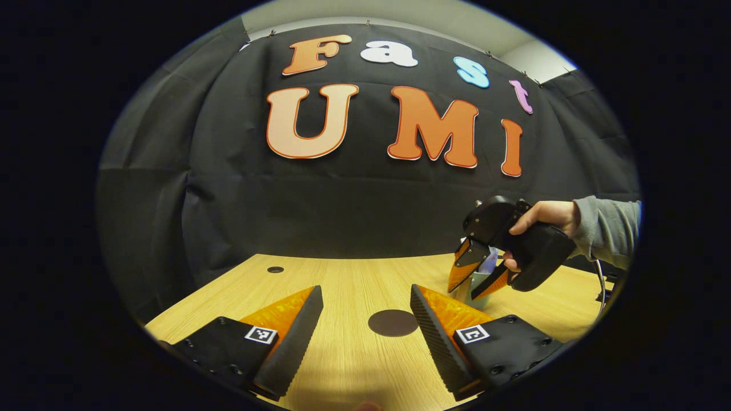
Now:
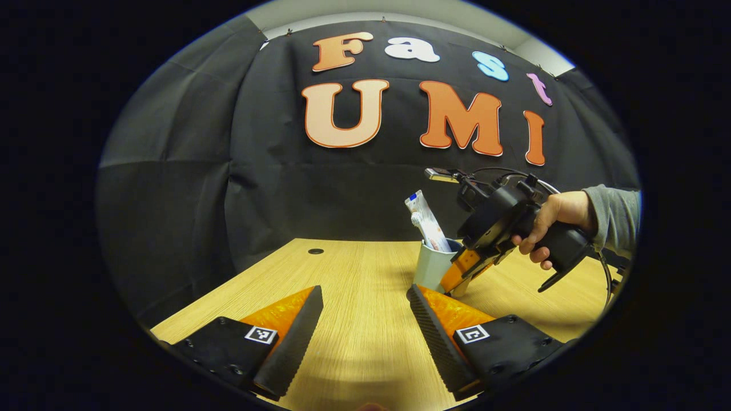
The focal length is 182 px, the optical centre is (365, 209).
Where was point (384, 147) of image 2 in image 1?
[348, 158]
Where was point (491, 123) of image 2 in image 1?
[466, 133]
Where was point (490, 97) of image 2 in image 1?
[466, 105]
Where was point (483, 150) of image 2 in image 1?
[456, 161]
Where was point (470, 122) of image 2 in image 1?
[444, 131]
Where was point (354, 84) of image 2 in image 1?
[321, 89]
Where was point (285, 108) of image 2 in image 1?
[250, 113]
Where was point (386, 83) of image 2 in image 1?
[355, 88]
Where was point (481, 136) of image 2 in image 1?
[454, 146]
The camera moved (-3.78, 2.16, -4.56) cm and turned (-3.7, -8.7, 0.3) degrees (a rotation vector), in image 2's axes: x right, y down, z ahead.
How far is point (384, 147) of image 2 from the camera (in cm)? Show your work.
Same point in image 1: (348, 158)
Lens distortion: too large to triangulate
Depth by eye ~ 60.8 cm
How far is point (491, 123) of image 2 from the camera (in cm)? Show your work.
Same point in image 1: (466, 133)
Lens distortion: too large to triangulate
Depth by eye ~ 54.1 cm
